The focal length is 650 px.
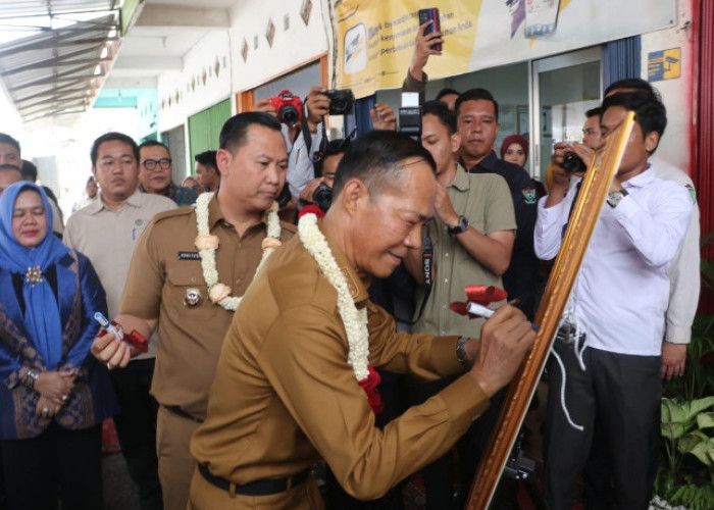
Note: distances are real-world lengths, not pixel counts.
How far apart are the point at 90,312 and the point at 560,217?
79.5 inches

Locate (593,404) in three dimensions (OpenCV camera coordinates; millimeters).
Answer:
(909, 576, 2516)

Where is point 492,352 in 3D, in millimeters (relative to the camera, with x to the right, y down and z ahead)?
(282, 203, 1364)

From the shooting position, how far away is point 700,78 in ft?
10.6

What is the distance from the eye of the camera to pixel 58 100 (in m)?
19.5

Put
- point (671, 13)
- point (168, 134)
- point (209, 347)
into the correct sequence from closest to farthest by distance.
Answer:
point (209, 347) → point (671, 13) → point (168, 134)

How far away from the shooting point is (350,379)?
1287mm

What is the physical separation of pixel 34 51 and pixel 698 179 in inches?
449

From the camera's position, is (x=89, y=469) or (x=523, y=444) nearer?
(x=89, y=469)

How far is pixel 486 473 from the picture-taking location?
1.51 meters

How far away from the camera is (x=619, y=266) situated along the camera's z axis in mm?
2443

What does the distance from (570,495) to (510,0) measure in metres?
3.12

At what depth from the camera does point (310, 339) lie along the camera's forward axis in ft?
4.20

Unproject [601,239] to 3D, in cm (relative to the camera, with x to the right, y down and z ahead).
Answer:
(93, -6, 249)

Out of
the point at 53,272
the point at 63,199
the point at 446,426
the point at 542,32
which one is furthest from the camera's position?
the point at 63,199

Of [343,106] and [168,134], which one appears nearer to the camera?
[343,106]

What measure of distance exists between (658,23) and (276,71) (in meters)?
6.28

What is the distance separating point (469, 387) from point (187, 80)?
1434cm

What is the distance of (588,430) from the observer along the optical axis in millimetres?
2547

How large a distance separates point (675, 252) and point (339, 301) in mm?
1488

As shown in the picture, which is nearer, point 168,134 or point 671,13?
point 671,13

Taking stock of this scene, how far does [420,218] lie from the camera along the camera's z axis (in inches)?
57.6

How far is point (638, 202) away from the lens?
236 centimetres
